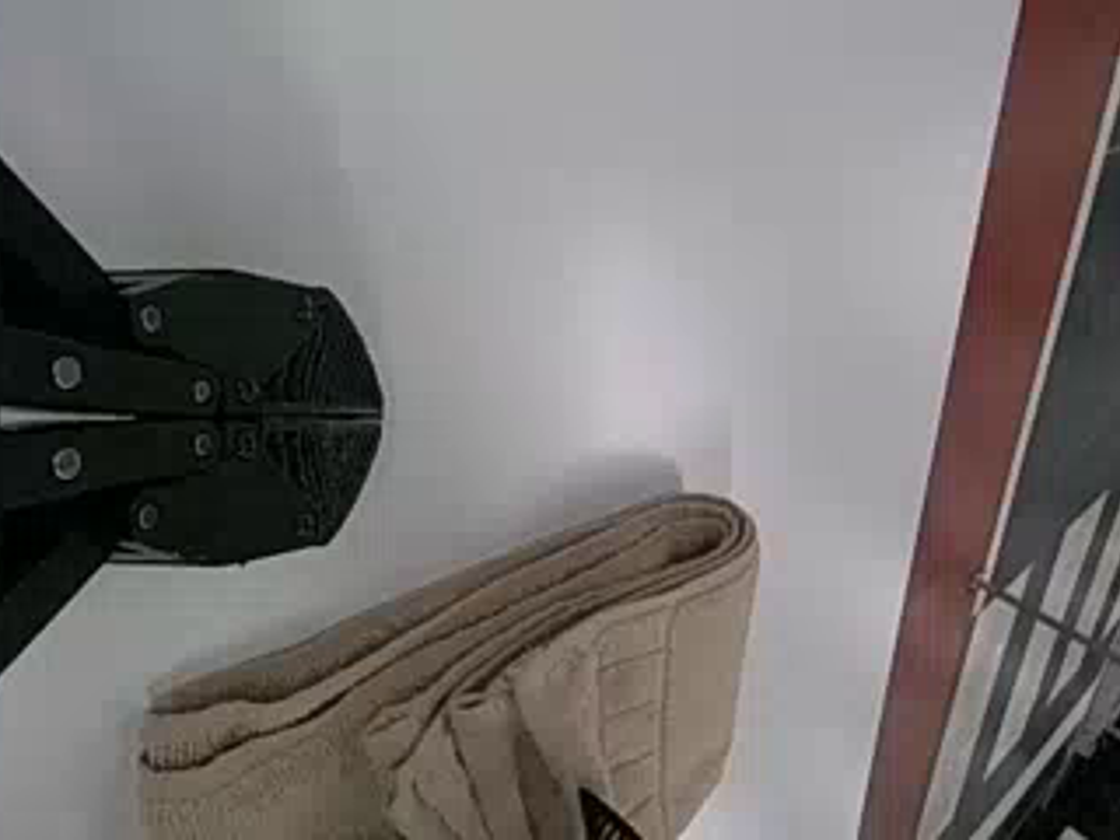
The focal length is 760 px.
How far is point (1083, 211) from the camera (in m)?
2.657
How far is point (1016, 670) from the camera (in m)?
4.680
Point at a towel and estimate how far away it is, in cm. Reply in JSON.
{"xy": [526, 687], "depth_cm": 26.0}
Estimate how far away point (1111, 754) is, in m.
7.805
